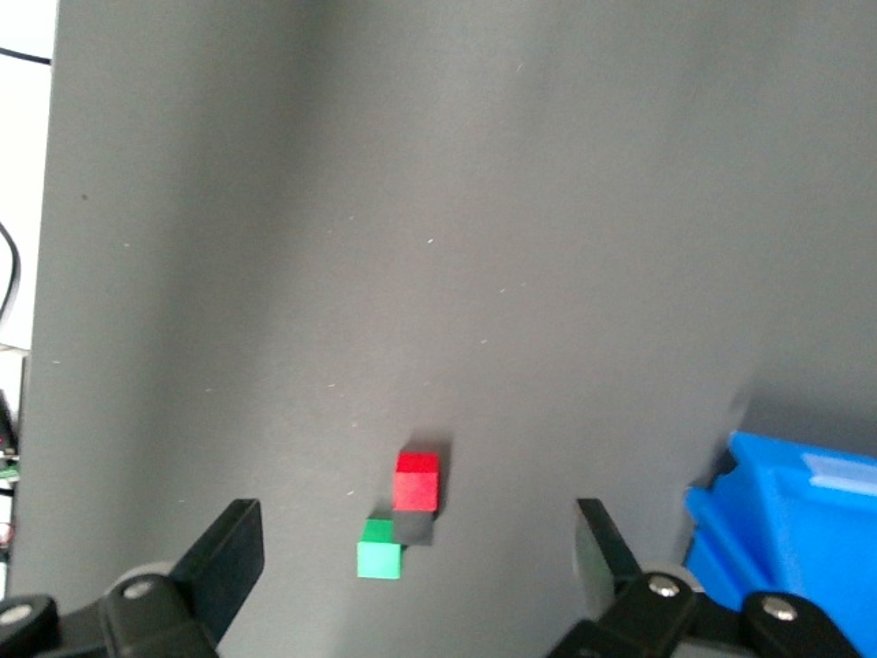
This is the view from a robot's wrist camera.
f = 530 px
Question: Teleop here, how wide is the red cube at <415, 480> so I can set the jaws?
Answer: About 0.036 m.

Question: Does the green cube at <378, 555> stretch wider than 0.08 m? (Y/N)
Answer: N.

